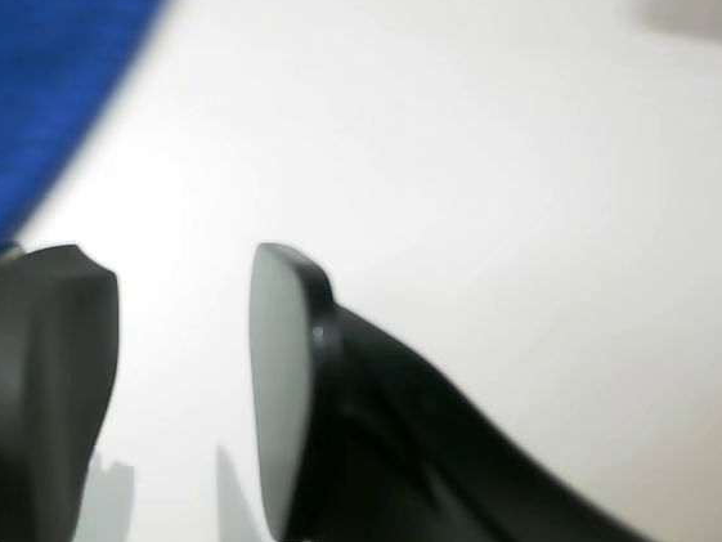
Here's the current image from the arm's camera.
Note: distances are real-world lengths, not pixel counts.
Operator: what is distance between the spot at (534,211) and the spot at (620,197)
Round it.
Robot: approx. 3 centimeters
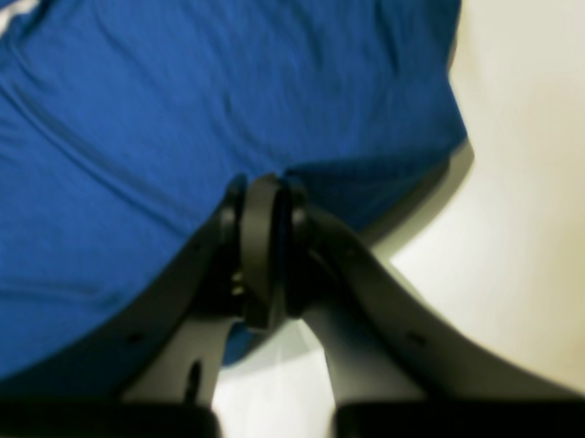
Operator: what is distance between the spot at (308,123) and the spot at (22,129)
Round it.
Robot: approx. 34 centimeters
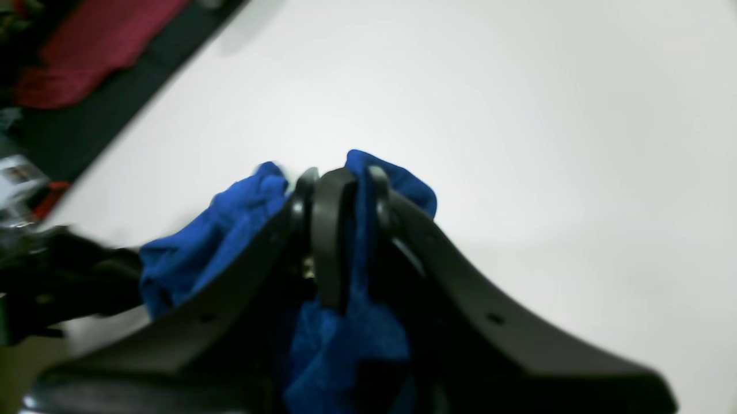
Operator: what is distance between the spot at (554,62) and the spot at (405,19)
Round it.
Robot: approx. 15 centimeters
